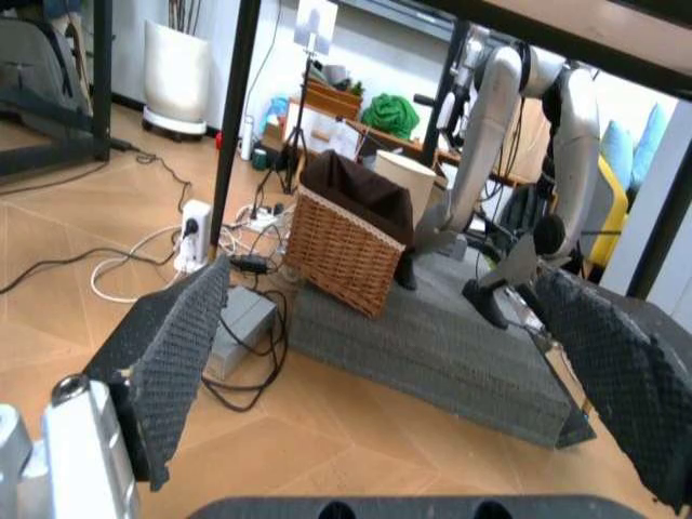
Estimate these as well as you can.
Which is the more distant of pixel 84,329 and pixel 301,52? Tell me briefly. pixel 301,52
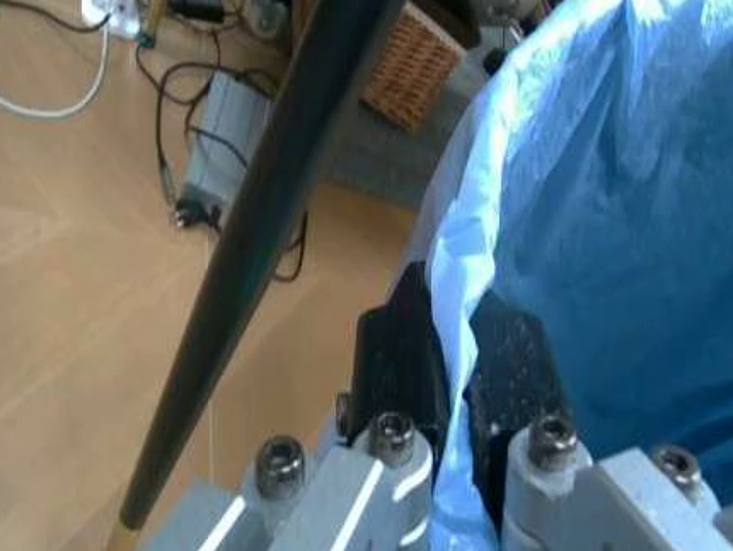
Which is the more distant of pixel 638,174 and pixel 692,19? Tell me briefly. pixel 638,174
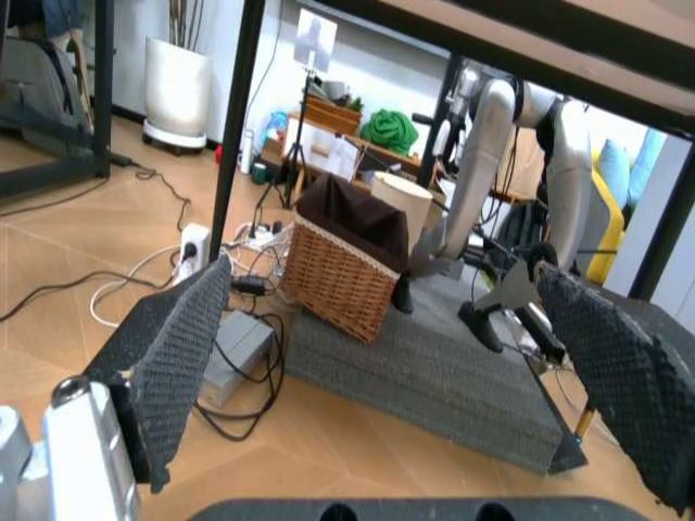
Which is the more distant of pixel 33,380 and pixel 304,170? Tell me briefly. pixel 304,170
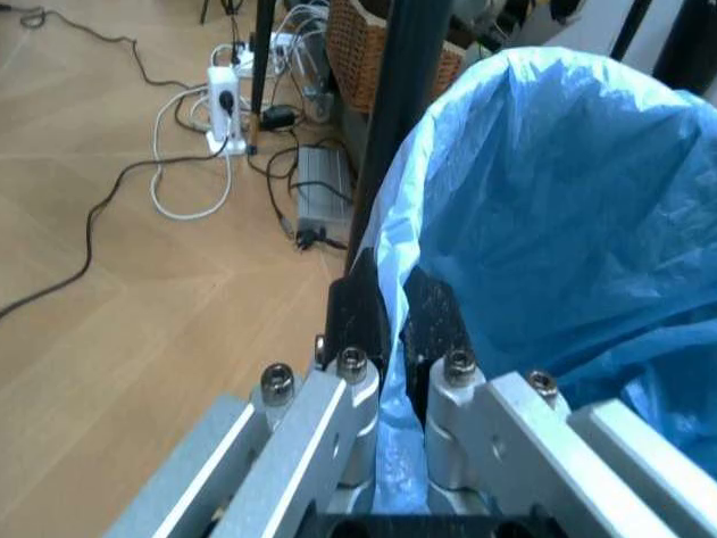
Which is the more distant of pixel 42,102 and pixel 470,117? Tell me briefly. pixel 42,102
